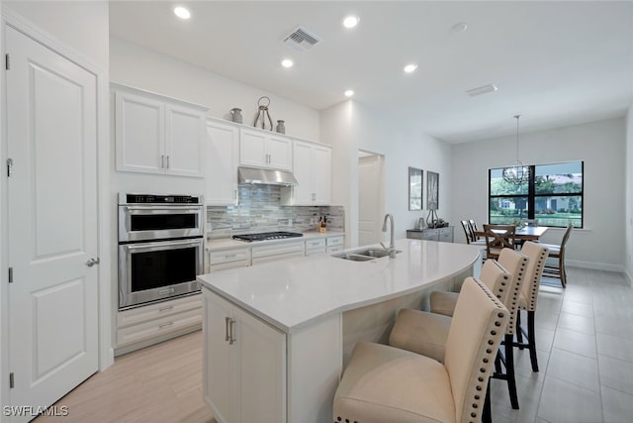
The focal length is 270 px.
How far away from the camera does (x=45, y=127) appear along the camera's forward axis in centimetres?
174

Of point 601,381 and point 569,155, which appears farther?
point 569,155

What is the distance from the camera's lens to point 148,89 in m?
2.96

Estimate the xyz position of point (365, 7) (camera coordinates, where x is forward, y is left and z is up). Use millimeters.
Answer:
(2318, -427, 1777)

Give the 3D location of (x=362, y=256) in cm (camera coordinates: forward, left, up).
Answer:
(243, -42, -41)

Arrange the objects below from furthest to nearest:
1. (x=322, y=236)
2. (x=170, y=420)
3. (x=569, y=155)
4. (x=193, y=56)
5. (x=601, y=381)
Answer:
(x=569, y=155), (x=322, y=236), (x=193, y=56), (x=601, y=381), (x=170, y=420)

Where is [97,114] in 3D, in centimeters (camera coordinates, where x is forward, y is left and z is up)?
(210, 173, 77)

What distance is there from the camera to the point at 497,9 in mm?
2318

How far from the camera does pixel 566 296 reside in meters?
3.81

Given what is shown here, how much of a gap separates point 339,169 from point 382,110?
4.70 ft

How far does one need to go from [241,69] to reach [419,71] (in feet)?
7.52

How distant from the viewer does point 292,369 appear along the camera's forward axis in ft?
3.34

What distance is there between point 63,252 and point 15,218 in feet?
1.22

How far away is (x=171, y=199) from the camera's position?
8.46 ft

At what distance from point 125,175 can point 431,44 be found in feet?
10.9

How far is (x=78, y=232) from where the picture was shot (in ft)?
6.44

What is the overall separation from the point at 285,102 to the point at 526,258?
3.77 meters

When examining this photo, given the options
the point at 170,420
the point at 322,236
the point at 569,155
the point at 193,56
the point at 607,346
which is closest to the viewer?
the point at 170,420

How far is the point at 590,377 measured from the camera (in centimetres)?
202

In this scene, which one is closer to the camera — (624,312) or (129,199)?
(129,199)

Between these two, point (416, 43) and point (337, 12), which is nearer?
point (337, 12)

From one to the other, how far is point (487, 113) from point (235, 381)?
226 inches

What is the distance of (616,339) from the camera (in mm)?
2594
